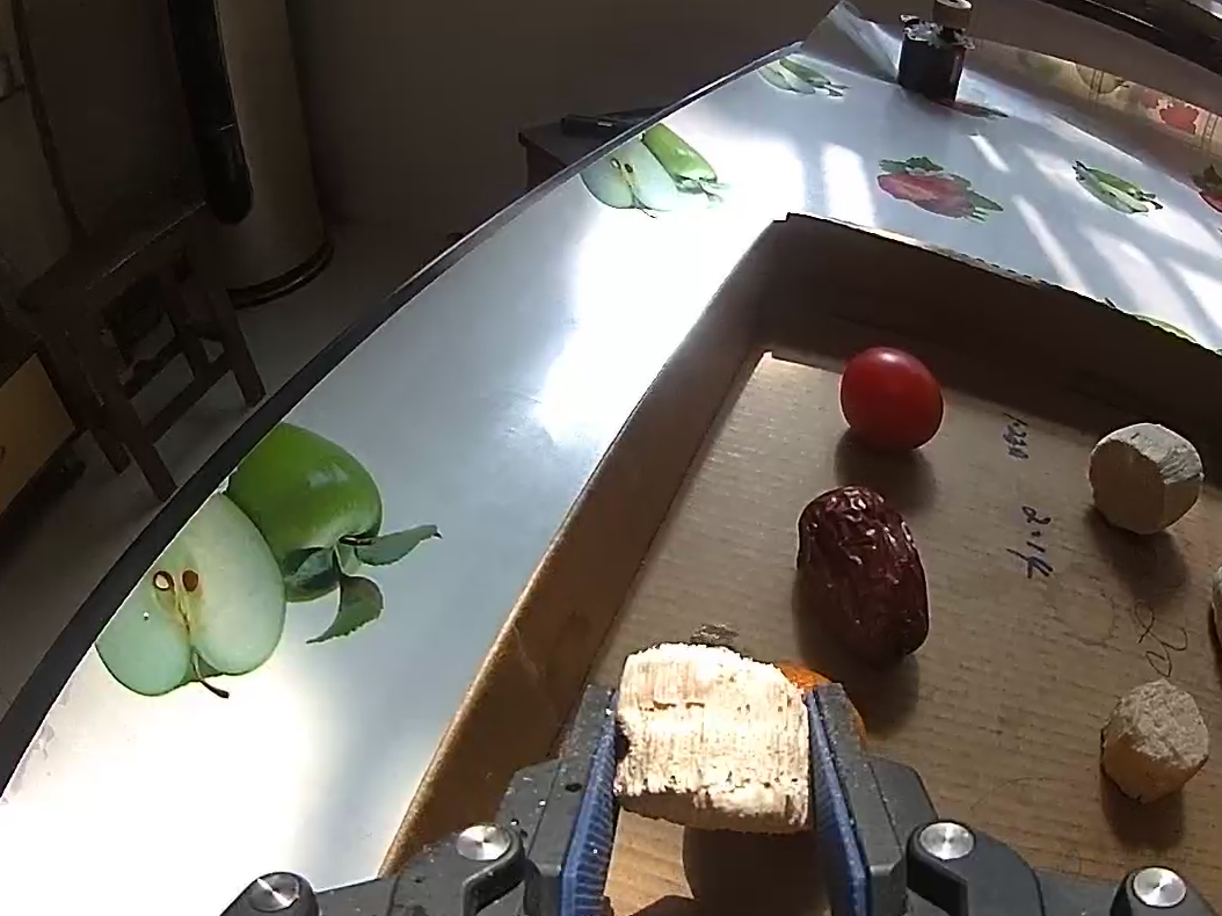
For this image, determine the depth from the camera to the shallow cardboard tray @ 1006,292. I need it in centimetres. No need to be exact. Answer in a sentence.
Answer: Seen from the camera, the shallow cardboard tray @ 1006,292 lies at a depth of 24 centimeters.
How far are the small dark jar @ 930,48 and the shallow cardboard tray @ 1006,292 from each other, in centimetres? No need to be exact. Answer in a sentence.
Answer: The vector from the small dark jar @ 930,48 to the shallow cardboard tray @ 1006,292 has a length of 42 centimeters.
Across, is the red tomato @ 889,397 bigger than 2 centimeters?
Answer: Yes.
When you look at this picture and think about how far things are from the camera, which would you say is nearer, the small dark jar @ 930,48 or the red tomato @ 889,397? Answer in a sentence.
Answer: Between the small dark jar @ 930,48 and the red tomato @ 889,397, the one that comes first in depth is the red tomato.
